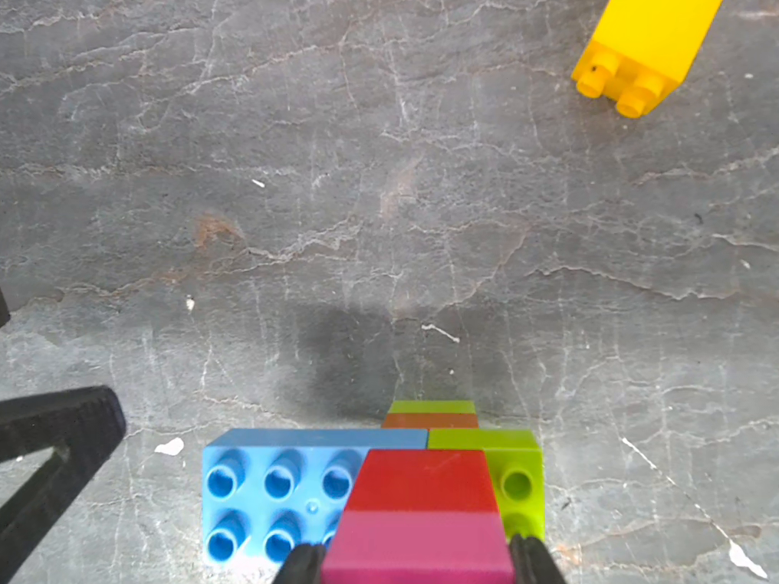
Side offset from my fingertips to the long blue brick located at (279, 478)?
left: 1.5 in
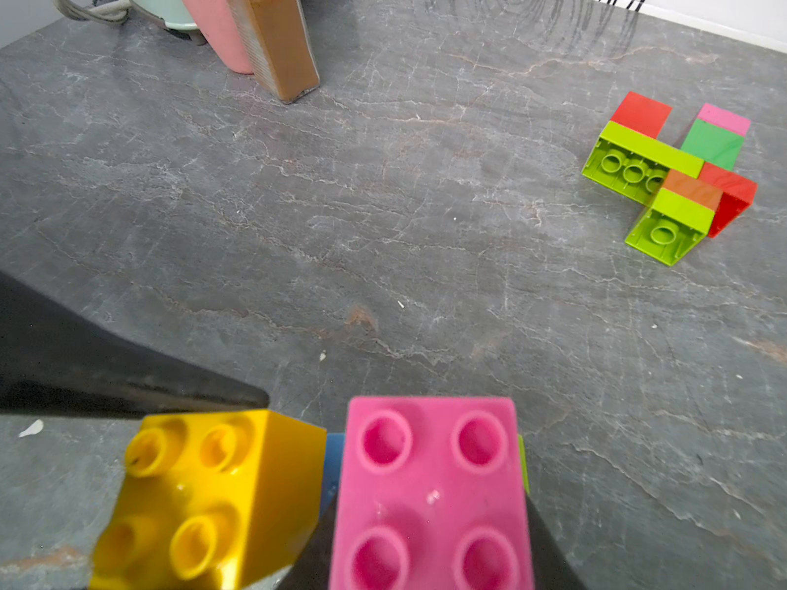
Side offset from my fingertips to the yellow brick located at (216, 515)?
left: 1.7 in
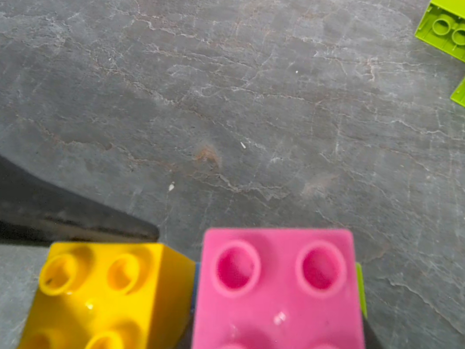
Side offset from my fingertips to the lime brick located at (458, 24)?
right: 5.4 in
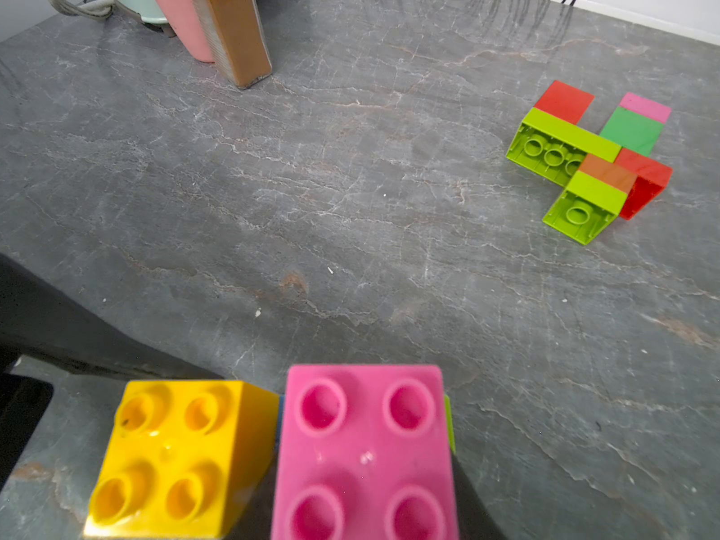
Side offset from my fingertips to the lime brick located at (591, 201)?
right: 5.4 in
